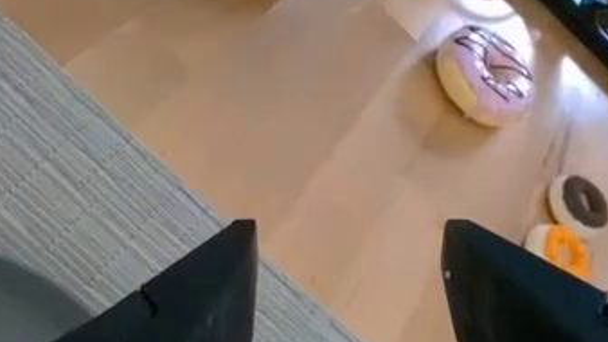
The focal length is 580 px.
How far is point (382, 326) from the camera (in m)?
0.324
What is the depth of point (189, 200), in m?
0.303
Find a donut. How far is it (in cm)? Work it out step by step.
Location: (481, 67)
Opposite edges: (449, 36), (521, 116)
Size in pixels = sqrt((521 - 449)^2 + (116 - 36)^2) = 108 px
True size: about 8.0 cm
Distance = focal length * true size / size in pixels = 580 * 8.0 / 108 = 43.0 cm
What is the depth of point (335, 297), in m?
0.319
